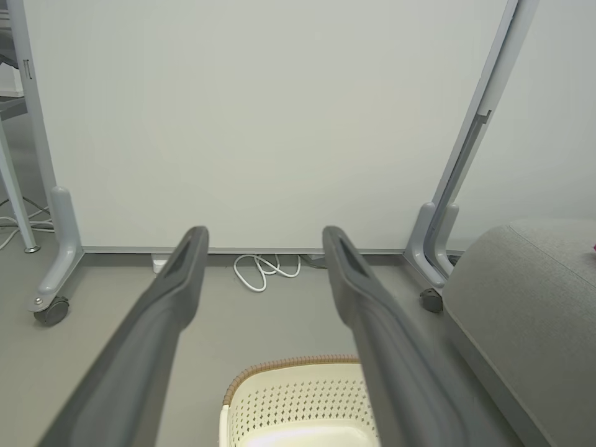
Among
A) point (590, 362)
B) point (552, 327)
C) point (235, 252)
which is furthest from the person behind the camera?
point (235, 252)

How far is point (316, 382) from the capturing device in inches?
19.48

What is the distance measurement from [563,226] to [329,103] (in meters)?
0.511

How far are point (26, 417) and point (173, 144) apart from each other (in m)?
0.562

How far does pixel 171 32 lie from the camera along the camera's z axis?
54.0cm

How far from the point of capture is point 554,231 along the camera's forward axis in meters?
0.561

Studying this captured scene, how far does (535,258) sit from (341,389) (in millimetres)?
387

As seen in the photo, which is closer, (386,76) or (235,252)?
(386,76)

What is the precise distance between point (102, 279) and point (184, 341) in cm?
30.0

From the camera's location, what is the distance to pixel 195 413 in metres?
0.518

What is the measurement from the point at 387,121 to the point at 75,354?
33.00 inches

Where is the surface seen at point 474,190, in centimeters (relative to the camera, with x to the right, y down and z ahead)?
(49.9, -9.3, 89.1)

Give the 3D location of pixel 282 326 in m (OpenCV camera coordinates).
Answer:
(-0.036, 0.242, 0.721)

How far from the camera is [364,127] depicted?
722mm

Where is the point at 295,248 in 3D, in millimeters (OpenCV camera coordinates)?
(-7, 69, 867)

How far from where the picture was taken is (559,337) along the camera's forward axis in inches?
17.96

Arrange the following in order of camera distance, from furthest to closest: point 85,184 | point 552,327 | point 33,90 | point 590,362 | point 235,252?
point 235,252, point 85,184, point 33,90, point 552,327, point 590,362

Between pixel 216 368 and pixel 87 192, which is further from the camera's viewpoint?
pixel 87 192

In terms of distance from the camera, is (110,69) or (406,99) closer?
(110,69)

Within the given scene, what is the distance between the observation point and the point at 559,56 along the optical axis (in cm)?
72.0

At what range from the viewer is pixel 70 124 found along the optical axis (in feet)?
1.906

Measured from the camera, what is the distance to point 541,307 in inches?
19.22

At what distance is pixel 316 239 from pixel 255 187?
0.776ft
